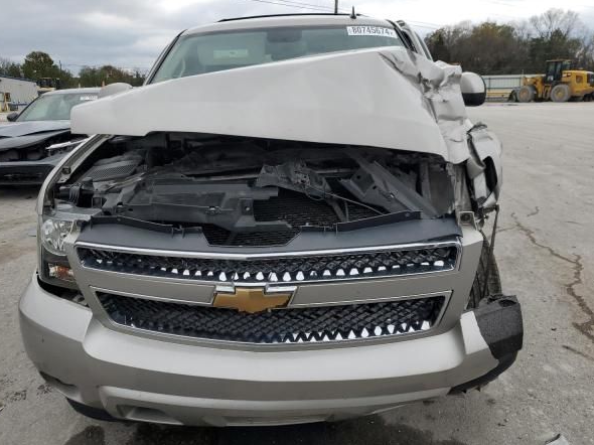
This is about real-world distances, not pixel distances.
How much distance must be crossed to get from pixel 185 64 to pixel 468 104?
1994 mm

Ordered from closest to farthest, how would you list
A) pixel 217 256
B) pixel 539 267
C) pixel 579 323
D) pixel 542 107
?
pixel 217 256 < pixel 579 323 < pixel 539 267 < pixel 542 107

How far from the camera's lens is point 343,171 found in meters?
2.19

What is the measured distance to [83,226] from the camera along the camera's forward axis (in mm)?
1732

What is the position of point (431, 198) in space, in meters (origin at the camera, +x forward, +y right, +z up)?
(2.10, 0.60, 0.11)

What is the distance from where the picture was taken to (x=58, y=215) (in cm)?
186

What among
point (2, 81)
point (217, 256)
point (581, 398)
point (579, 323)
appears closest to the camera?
point (217, 256)

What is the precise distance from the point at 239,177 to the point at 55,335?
0.97 m

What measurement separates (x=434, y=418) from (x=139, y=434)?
1.41 meters

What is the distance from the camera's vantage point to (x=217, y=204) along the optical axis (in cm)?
185

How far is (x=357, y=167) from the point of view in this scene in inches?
86.4

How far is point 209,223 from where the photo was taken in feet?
5.94

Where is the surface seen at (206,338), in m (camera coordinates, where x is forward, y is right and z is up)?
(1.69, -0.32, -0.42)

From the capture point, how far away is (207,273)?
1.62 m

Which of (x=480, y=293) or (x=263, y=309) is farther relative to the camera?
(x=480, y=293)

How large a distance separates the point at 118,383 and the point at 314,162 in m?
1.27

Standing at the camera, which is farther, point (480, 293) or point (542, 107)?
point (542, 107)

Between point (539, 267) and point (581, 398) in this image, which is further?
point (539, 267)

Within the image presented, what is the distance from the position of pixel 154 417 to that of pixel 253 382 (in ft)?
1.43

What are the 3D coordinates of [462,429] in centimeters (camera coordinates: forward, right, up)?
(221, 78, -97)

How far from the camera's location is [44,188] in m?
1.97

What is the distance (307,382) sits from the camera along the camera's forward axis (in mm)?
1602

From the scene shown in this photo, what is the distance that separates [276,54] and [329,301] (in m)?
2.31
